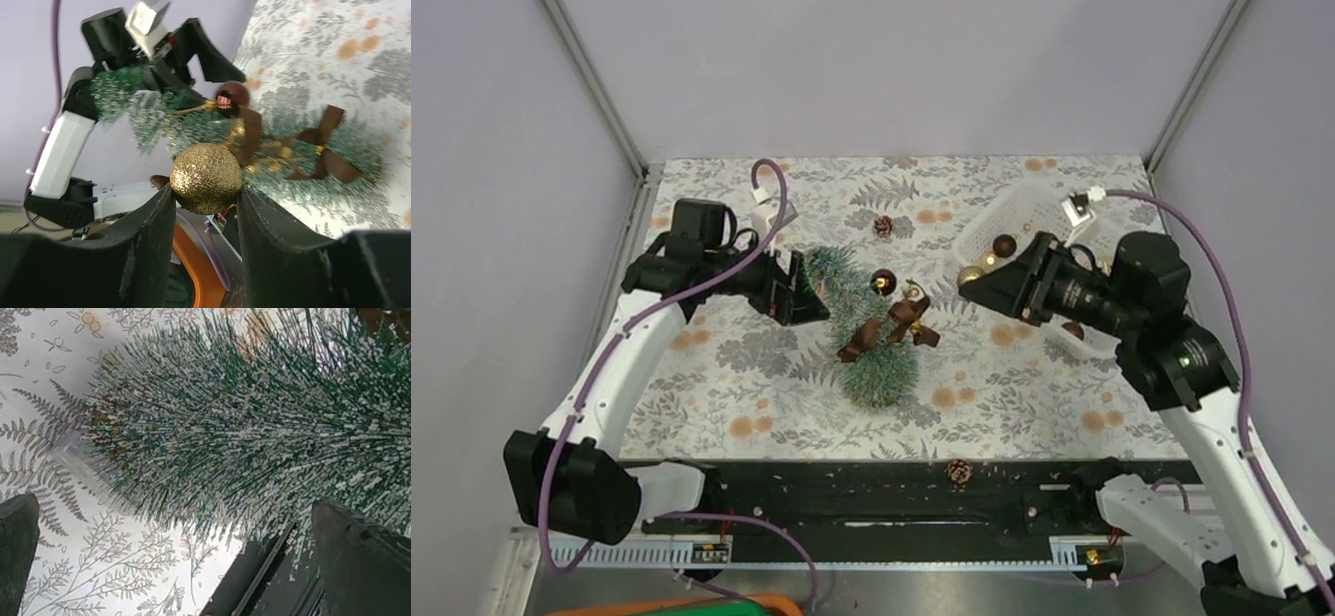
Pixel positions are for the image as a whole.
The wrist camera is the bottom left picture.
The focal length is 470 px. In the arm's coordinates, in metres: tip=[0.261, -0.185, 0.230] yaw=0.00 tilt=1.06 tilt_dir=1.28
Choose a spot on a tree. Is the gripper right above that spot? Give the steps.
Tree: at (334, 424)
Where the gripper would land: (36, 505)
Error right in the picture ≈ 0.066 m
Error up in the picture ≈ 0.032 m
Picture right, in the arm's axes = (cos(yaw), sin(yaw)) = (cos(0.00), sin(0.00)) = (1.000, 0.000)
Picture up, in the arm's axes = (-sin(yaw), cos(yaw)) = (0.000, 1.000)
Move = error right * picture right + error up * picture up = 0.066 * (1.000, 0.000) + 0.032 * (0.000, 1.000) = (0.066, 0.032) m
Target = tip + move = (0.261, -0.185) + (0.066, 0.032) = (0.327, -0.153) m
Length of the move = sqrt(0.066^2 + 0.032^2) = 0.073 m
Lined up (within 0.02 m)? 0.073 >= 0.02, so no
